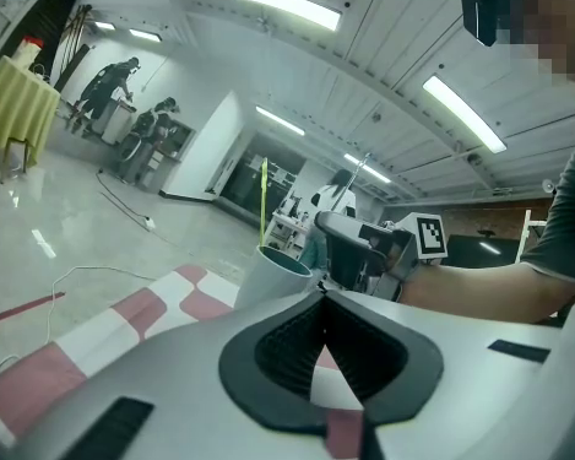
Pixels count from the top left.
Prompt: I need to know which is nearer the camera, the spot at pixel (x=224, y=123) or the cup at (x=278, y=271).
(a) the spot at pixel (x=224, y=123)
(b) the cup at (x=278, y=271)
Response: b

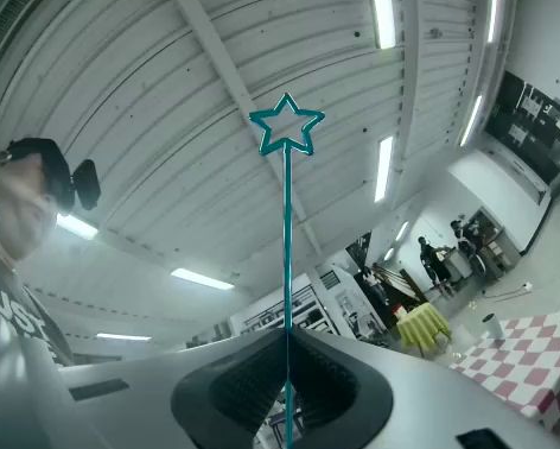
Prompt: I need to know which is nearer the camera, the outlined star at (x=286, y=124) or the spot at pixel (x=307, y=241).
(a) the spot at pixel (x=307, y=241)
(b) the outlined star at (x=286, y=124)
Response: b

